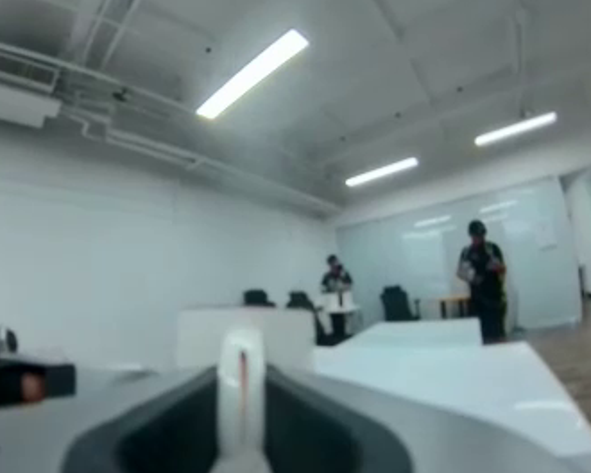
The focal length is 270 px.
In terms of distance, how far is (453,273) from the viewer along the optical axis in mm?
4365

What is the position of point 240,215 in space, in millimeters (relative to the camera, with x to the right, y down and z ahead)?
(-817, -316, 4003)

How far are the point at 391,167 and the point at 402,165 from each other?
16.4cm

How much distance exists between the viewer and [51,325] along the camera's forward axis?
183.5 cm

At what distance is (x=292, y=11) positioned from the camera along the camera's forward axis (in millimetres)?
2140

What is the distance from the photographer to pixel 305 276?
189.60 inches

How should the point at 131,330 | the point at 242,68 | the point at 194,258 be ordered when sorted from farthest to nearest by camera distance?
the point at 194,258, the point at 131,330, the point at 242,68

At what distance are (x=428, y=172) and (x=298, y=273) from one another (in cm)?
302.7

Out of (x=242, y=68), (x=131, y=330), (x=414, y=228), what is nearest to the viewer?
(x=242, y=68)

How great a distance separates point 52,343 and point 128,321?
0.806 meters

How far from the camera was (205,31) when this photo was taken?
2168mm

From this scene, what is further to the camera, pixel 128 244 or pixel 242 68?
pixel 128 244

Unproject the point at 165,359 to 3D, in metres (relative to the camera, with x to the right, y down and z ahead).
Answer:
(-1.421, 1.408, 2.641)

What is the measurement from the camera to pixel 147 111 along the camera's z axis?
251.3 cm

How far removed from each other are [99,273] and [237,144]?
8.796ft

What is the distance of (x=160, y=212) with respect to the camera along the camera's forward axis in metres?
2.995

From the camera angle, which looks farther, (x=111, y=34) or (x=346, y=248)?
(x=346, y=248)

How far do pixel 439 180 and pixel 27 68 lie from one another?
232.29 inches

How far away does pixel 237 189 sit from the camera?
406.6 cm

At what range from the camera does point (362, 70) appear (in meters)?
3.078

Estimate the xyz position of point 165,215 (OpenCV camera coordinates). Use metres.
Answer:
(-1.583, -0.260, 3.041)

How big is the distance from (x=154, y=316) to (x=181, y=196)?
1.574 m
